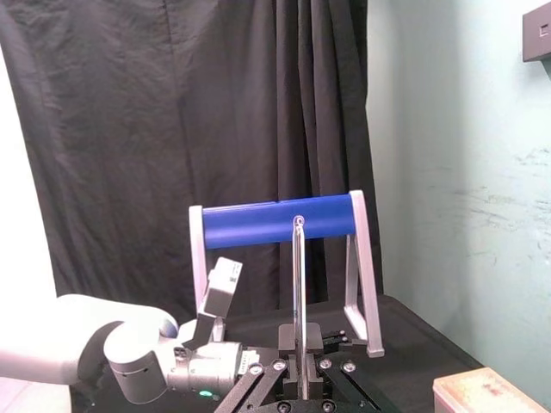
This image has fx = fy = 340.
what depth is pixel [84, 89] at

50.6 inches.

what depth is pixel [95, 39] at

49.2 inches.

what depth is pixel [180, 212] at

51.2 inches.

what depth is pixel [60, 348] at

14.4 inches.

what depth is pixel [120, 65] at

49.2 inches.

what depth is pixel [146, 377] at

14.6 inches.

